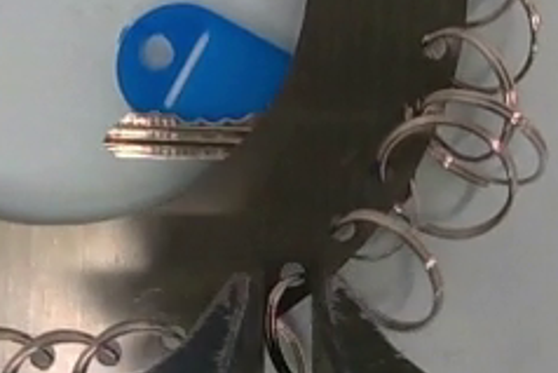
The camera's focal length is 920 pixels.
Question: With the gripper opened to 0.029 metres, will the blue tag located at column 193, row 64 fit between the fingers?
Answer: Yes

